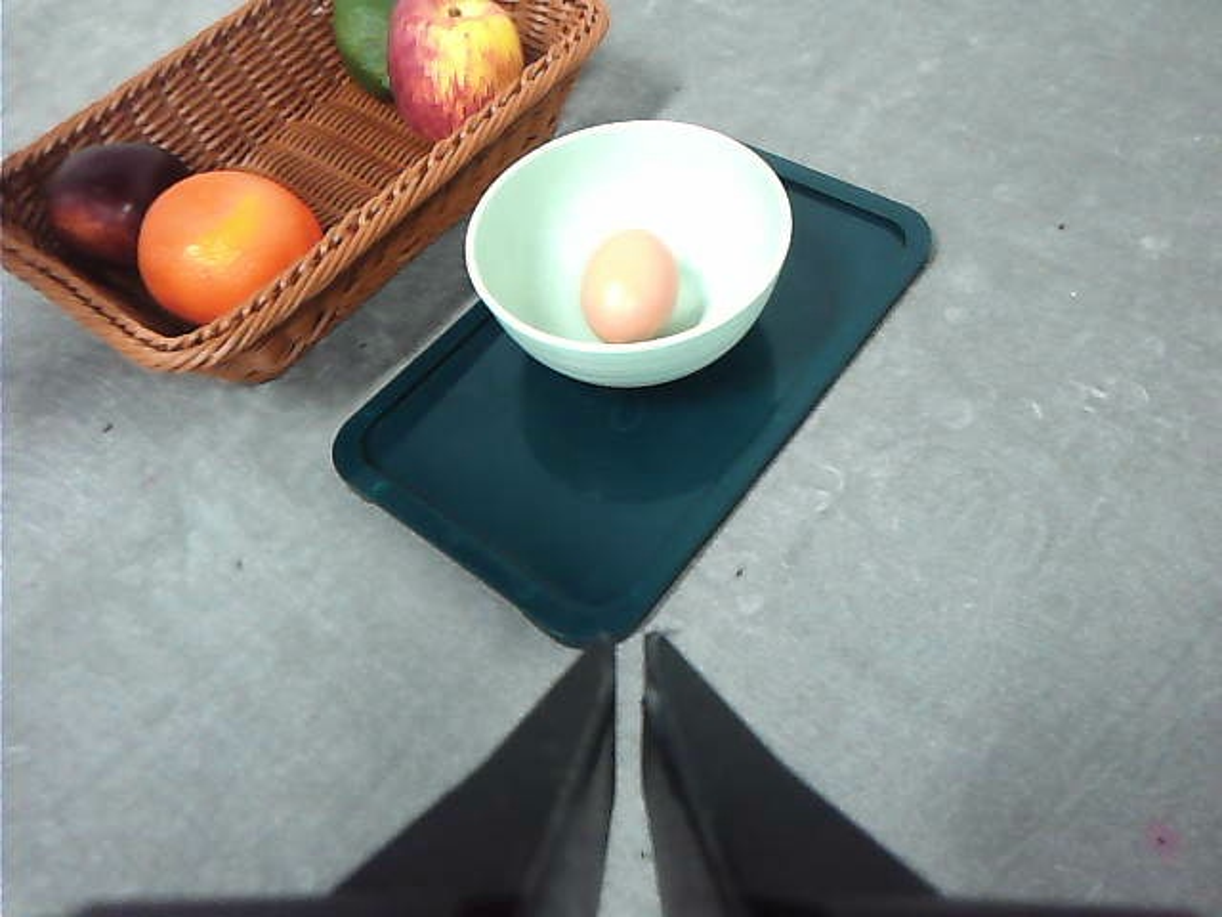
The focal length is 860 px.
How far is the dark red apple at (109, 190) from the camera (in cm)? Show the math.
Physical size ≈ 5.8 cm
Endpoints: (74, 251), (137, 144)
Size in the image = √((137 − 74)² + (251 − 144)²) = 124 px
Distance = focal length × physical size / size in the image = 860 × 5.8 / 124 = 40.2 cm
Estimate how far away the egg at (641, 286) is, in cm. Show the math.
Physical size ≈ 4.2 cm
Endpoints: (581, 286), (676, 286)
Size in the image = 676 − 581 = 95 px
Distance = focal length × physical size / size in the image = 860 × 4.2 / 95 = 38.0 cm
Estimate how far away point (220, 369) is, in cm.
37.5
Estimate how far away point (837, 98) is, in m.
0.481
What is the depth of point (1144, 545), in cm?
32.5
